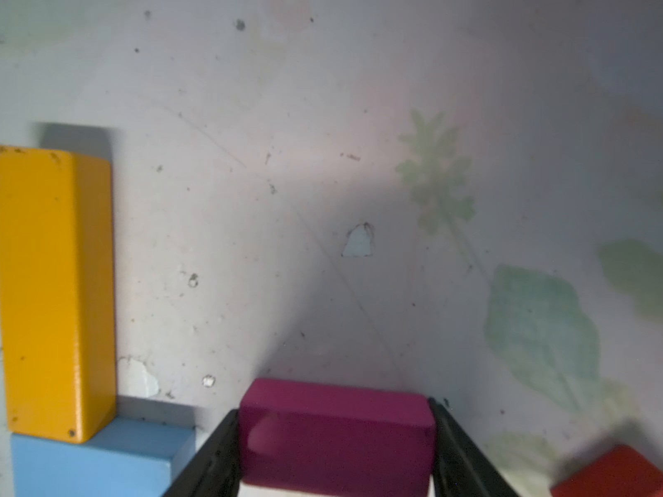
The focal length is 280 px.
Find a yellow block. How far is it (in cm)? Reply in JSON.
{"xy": [48, 187], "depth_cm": 8.3}
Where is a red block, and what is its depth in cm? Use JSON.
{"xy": [330, 440], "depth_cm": 8.4}
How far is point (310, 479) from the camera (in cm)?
8.5
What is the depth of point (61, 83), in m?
0.095
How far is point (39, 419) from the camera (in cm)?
9.5
